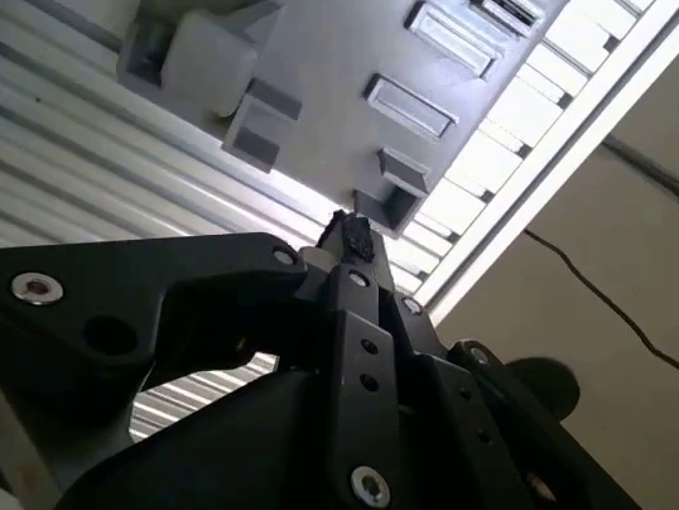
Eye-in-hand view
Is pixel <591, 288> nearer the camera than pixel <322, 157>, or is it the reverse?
pixel <322, 157>
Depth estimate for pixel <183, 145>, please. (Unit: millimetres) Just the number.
343
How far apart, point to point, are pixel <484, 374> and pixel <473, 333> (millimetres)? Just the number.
1405
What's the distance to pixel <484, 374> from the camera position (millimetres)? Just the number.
106
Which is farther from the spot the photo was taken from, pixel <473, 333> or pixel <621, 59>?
pixel <473, 333>
